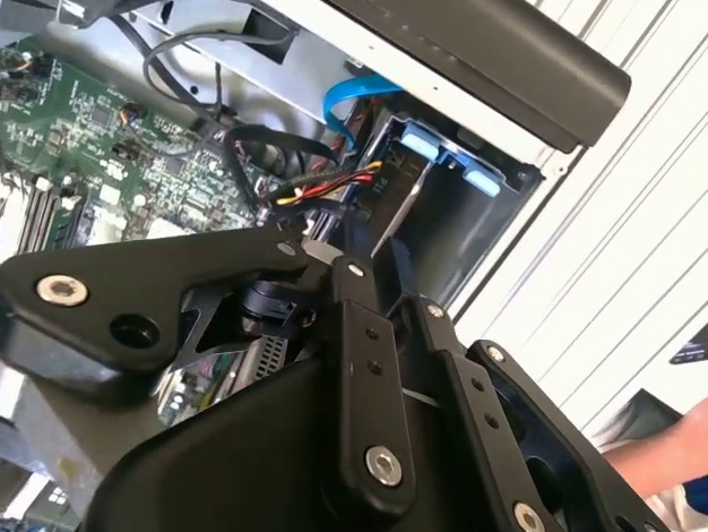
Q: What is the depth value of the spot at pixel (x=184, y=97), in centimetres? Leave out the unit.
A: 31.4
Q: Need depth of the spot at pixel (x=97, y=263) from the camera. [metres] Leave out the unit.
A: 0.077
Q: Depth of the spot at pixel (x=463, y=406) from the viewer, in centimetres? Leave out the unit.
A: 8.5
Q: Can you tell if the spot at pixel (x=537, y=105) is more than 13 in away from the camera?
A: no
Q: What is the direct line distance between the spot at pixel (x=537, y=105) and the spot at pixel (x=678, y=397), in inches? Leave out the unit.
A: 22.1
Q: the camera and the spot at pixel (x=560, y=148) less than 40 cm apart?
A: yes
